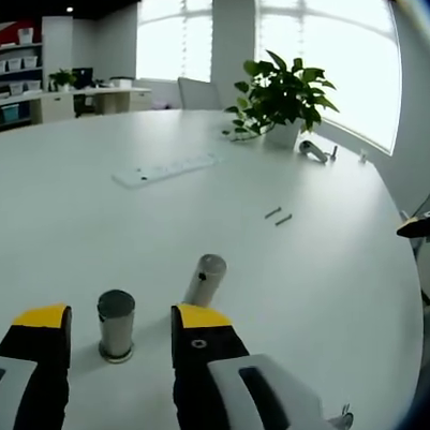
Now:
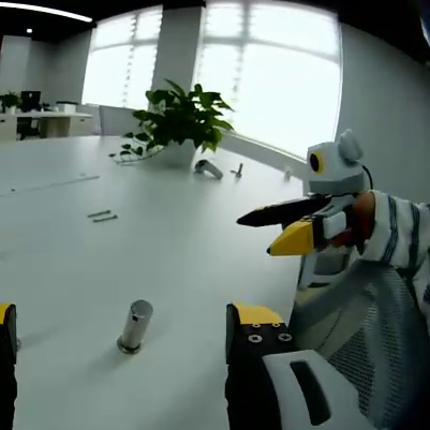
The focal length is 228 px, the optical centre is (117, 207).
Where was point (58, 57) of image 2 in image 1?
[103, 33]
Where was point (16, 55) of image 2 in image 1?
[59, 34]
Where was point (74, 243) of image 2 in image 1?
[279, 262]
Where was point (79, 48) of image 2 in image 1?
[126, 23]
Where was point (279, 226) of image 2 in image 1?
[389, 222]
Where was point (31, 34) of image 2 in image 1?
[72, 13]
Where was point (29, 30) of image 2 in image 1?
[69, 9]
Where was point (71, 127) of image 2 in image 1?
[131, 102]
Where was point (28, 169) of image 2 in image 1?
[140, 149]
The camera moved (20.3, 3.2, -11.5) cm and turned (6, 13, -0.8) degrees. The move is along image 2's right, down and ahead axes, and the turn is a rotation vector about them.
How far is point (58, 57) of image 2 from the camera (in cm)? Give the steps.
In image 1: (103, 33)
Lens distortion: too large to triangulate
Estimated depth ~ 442.4 cm
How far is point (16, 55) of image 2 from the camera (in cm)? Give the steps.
In image 1: (59, 34)
Lens distortion: too large to triangulate
Estimated depth ~ 398.5 cm
